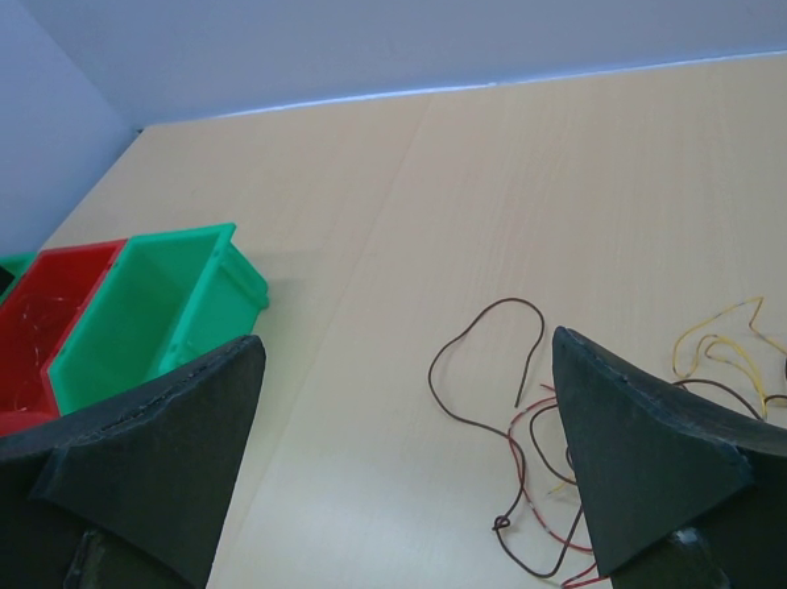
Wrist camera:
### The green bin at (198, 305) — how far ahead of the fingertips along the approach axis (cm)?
15.8cm

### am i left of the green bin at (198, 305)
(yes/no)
no

